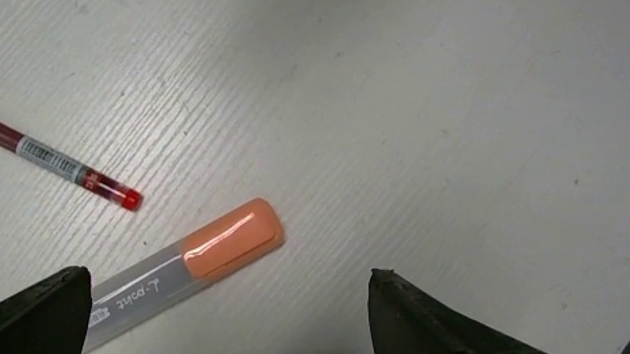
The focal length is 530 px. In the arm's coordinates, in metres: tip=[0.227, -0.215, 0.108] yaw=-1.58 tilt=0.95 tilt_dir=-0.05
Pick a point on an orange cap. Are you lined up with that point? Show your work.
Orange cap: at (190, 262)
Going straight down, the gripper lands at: (223, 271)
Offset right in the image ≈ -0.014 m
Offset up in the image ≈ 0.004 m
Image right, in the arm's axes = (cos(yaw), sin(yaw)) = (cos(-1.58), sin(-1.58)) = (-0.009, -1.000)
Image up, in the arm's axes = (-sin(yaw), cos(yaw)) = (1.000, -0.009)
Move = offset right × image right + offset up × image up = -0.014 × (-0.009, -1.000) + 0.004 × (1.000, -0.009) = (0.004, 0.014) m
Goal = tip + move = (0.227, -0.215) + (0.004, 0.014) = (0.231, -0.201) m
Length of the move = √(0.004² + 0.014²) = 0.015 m
Lined up (within 0.02 m)? 0.015 < 0.02, so yes
